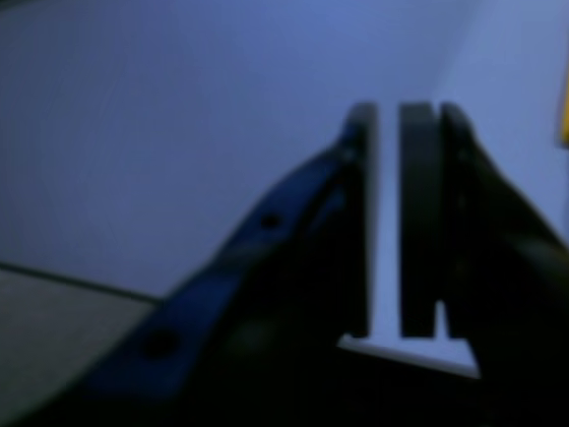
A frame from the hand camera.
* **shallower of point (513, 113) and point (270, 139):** point (513, 113)
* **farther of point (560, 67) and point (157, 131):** point (157, 131)
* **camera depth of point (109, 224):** 24 centimetres
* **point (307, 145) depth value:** 23 centimetres
